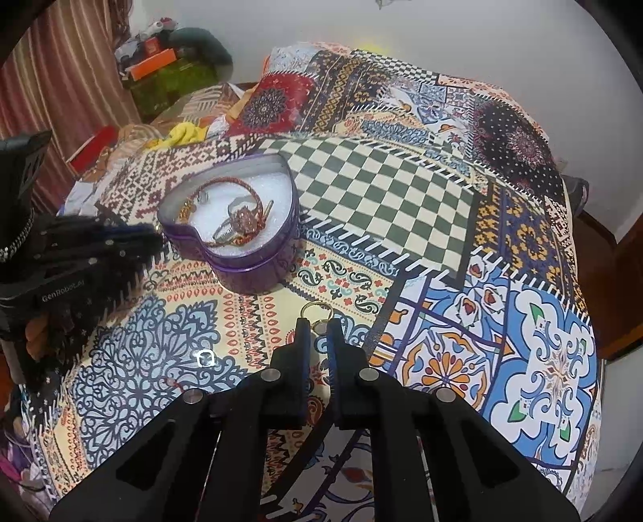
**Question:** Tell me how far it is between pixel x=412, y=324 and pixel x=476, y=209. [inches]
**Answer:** 5.1 in

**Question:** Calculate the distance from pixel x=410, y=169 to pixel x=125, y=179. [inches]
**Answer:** 12.7 in

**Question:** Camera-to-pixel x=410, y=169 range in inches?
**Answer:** 7.8 in

